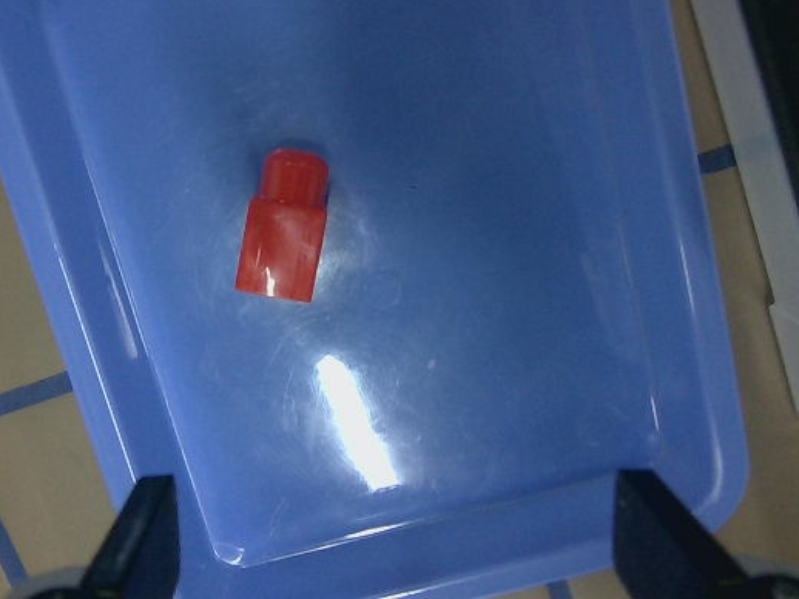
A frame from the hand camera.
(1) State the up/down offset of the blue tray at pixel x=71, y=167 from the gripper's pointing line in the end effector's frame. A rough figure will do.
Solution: Up 7cm.
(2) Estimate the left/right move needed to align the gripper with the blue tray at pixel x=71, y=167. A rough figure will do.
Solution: Left 12cm.
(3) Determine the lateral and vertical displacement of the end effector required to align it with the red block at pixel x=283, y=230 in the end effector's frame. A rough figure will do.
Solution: Left 3cm and up 4cm.
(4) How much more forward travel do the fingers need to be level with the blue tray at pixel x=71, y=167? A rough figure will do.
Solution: 14cm.
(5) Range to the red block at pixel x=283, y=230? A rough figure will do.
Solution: 28cm.
